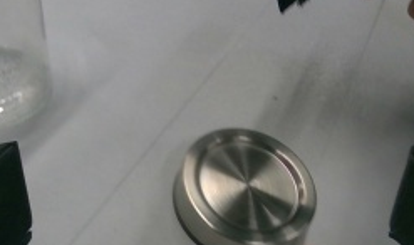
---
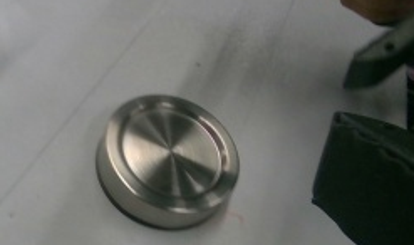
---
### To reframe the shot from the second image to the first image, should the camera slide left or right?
left

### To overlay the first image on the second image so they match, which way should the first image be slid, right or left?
left

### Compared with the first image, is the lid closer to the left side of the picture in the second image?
yes

